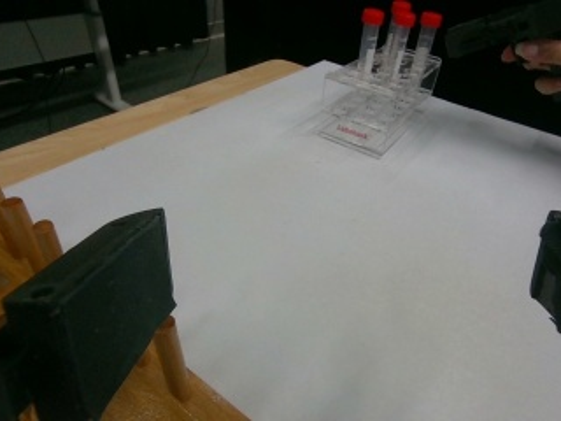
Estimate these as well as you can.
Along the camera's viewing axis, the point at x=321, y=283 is 0.272 m out.
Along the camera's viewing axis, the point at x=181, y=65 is 2.251 m out.
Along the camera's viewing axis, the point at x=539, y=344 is 0.235 m out.
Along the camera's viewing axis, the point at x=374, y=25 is 0.393 m out.
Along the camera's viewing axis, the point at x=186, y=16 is 2.399 m out.
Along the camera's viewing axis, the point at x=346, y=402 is 0.207 m out.
